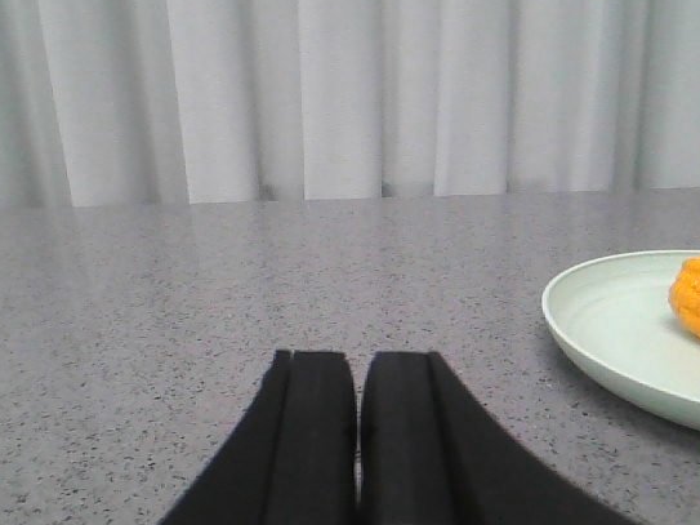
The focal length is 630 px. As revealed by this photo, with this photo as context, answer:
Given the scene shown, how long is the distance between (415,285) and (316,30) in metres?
0.351

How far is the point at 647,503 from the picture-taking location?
234 mm

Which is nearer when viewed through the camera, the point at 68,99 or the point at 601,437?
the point at 601,437

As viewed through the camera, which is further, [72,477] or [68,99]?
[68,99]

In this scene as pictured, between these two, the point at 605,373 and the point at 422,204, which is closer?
the point at 605,373

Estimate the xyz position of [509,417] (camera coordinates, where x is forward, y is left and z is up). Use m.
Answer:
(0.292, -0.074, -0.071)

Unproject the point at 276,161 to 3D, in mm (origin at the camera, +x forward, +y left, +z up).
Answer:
(744, 87, 119)

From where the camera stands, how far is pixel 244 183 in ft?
2.408

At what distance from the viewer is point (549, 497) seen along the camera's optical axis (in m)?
0.072

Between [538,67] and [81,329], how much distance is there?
51.8 centimetres

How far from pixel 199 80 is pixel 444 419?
26.16 inches

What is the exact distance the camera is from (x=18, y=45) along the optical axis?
696 millimetres

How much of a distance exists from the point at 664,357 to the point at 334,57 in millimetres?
480

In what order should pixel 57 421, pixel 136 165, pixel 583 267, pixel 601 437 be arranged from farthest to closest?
pixel 136 165, pixel 583 267, pixel 57 421, pixel 601 437

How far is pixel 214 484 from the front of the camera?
77 mm

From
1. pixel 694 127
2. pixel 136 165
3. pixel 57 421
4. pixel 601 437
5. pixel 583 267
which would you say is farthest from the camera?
pixel 136 165

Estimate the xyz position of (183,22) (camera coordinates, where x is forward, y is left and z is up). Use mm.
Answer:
(670, 176, 254)

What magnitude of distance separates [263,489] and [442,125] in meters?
0.645

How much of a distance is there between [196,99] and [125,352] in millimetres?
393

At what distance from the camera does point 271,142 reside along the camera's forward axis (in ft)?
2.415

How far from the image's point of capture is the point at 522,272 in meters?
0.467

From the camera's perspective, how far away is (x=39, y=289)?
0.504m

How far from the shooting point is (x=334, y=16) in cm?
66.7
